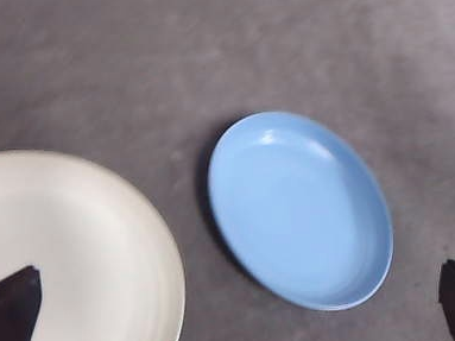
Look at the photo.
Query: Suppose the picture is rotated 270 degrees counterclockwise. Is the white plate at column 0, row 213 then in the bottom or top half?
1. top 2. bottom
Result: 1
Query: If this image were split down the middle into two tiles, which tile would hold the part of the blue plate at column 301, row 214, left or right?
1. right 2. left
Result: 1
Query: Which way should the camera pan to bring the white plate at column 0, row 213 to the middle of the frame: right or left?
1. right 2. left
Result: 2
